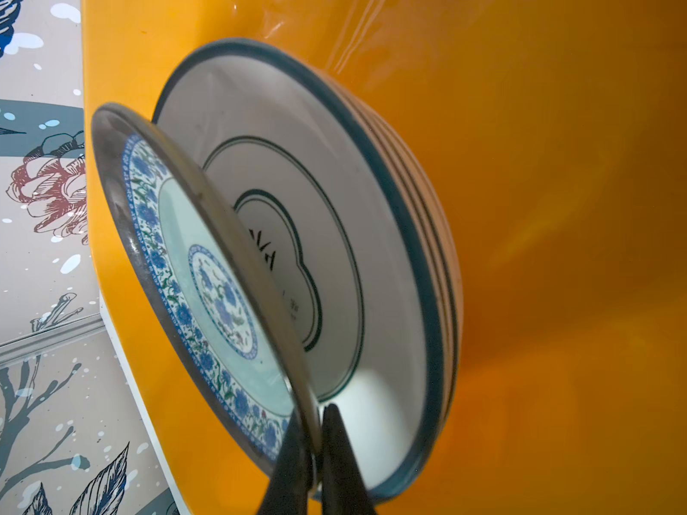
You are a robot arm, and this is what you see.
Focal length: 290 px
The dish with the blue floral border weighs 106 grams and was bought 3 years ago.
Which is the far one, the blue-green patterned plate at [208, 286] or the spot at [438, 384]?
The blue-green patterned plate at [208, 286].
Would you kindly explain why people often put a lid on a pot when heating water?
A lid keeps the heat in, so the water boils sooner and less energy is wasted.
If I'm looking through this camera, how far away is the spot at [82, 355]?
Approximately 0.719 m.
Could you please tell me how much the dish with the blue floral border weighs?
106 grams
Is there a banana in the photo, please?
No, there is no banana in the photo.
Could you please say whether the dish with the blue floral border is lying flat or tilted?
It is tilted
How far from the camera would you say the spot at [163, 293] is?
Approximately 0.168 m.
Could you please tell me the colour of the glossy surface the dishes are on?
Yellow-orange
